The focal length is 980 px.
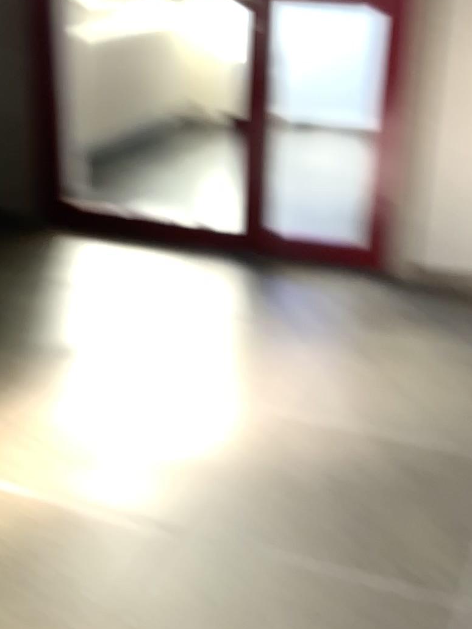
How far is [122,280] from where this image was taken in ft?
13.0

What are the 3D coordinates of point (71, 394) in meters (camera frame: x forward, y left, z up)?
(3.00, 0.50, -0.25)

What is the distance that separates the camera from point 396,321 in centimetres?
365

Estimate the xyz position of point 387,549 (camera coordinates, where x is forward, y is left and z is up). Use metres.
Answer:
(2.29, -0.35, -0.55)

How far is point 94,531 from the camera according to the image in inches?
91.6

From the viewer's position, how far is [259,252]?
4267 millimetres

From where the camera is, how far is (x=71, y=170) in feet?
15.5

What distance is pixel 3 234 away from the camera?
4.46 meters

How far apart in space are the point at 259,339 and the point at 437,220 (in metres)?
0.95

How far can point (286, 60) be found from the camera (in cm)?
396

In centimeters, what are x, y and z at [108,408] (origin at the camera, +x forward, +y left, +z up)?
(292, 38, -28)

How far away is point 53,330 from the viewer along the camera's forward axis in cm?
346

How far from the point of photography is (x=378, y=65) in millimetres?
3797
